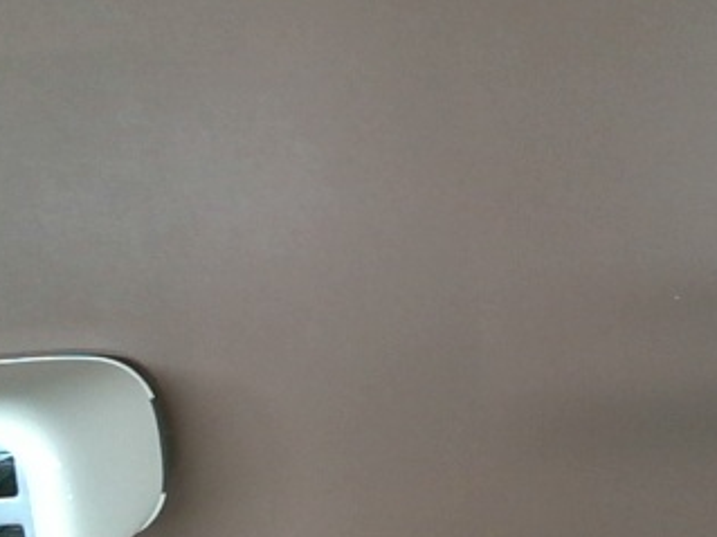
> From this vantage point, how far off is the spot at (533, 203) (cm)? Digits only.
60.4
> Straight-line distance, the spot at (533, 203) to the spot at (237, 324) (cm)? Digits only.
22.6
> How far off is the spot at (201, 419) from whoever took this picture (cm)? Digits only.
63.2
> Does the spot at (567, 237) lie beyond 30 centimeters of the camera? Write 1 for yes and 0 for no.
1
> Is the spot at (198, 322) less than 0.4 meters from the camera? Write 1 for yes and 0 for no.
0
